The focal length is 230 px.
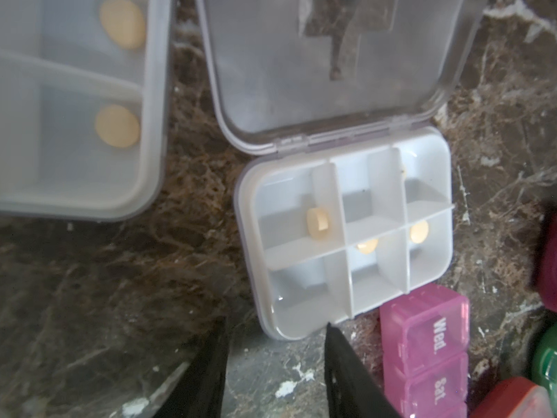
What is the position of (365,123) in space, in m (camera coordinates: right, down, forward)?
(0.039, -0.036, 0.105)

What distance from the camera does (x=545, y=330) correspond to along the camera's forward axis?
0.596 feet

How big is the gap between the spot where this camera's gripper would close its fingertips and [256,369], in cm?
2.1

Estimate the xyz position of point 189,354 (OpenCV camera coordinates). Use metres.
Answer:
(-0.036, 0.055, 0.094)

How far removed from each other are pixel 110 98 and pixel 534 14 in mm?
210

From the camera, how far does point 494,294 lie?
15.5cm

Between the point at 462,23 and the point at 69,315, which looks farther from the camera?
the point at 462,23

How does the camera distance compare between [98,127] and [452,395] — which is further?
[452,395]

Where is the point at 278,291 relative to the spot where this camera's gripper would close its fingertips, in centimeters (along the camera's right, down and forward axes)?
(0.1, -1.7, 0.7)

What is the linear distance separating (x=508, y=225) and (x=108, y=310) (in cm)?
21.6

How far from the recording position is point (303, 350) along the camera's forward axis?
112 millimetres

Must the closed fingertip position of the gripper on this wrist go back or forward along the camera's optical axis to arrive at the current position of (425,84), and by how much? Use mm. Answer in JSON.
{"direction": "forward", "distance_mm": 17}

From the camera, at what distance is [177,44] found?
7.7cm

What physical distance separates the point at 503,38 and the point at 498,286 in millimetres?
137

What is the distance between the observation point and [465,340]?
117 millimetres

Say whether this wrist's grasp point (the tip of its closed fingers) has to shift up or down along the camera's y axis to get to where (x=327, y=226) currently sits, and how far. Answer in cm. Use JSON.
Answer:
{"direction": "up", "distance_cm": 4.4}

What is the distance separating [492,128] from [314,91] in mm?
110

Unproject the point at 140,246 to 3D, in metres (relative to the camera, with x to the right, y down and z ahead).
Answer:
(-0.049, 0.012, 0.082)

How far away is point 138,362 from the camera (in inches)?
3.46

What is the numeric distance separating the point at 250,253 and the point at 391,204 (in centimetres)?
6.1

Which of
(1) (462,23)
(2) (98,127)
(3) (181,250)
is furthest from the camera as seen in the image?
(1) (462,23)

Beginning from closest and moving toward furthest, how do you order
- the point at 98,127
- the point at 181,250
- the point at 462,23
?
1. the point at 98,127
2. the point at 181,250
3. the point at 462,23

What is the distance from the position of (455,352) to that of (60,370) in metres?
0.166

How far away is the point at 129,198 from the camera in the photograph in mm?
65

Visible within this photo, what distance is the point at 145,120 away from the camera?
0.207ft

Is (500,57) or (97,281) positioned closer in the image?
(97,281)

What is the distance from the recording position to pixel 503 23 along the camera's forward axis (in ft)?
0.403
